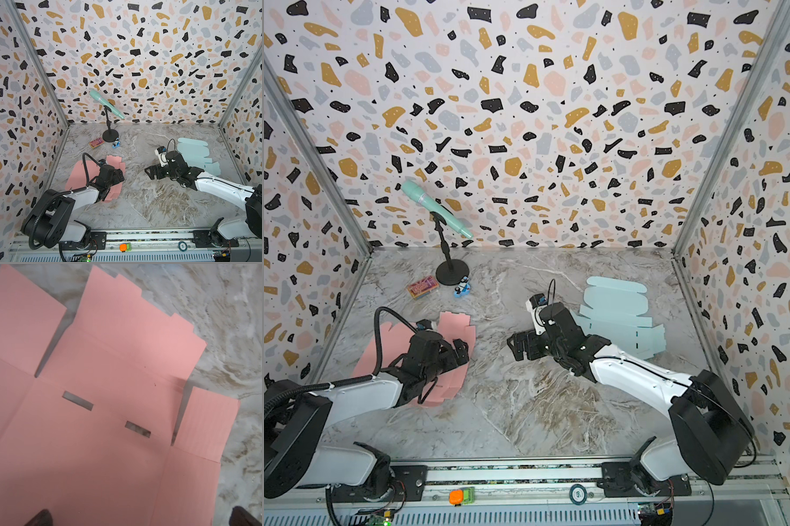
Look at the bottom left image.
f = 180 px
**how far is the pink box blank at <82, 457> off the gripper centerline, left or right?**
3.4 cm to the left.

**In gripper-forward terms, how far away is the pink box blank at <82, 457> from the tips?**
2.6 cm.

